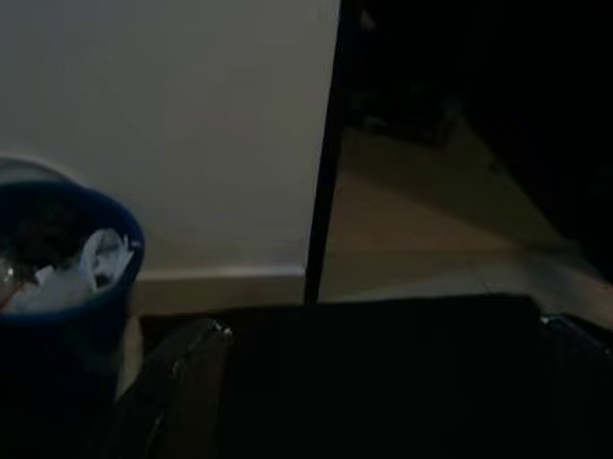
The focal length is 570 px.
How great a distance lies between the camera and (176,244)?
39.44 inches

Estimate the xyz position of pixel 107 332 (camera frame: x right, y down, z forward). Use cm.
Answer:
(-28.6, 14.9, 82.6)

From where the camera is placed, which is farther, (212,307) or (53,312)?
(212,307)

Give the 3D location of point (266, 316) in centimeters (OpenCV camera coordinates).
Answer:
(-7.4, 16.7, 107.6)

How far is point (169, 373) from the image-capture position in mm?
81

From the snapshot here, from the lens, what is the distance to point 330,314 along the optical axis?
109.9cm

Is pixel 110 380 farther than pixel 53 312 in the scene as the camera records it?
Yes

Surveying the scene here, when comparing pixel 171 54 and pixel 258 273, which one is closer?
pixel 171 54

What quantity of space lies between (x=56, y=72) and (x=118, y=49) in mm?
92

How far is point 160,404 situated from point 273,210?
92.5 cm

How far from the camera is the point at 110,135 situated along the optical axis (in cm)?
87.1

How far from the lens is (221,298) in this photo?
3.504 feet

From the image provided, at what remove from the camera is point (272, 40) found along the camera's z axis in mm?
833

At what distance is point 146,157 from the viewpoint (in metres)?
0.90

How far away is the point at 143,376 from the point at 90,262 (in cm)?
75.8

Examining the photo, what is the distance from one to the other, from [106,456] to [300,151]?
0.89m

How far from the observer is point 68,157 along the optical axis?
2.889 feet

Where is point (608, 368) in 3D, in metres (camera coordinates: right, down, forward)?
(0.046, 0.021, 0.082)

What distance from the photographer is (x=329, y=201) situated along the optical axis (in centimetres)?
100.5

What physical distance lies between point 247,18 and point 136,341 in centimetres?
56.6
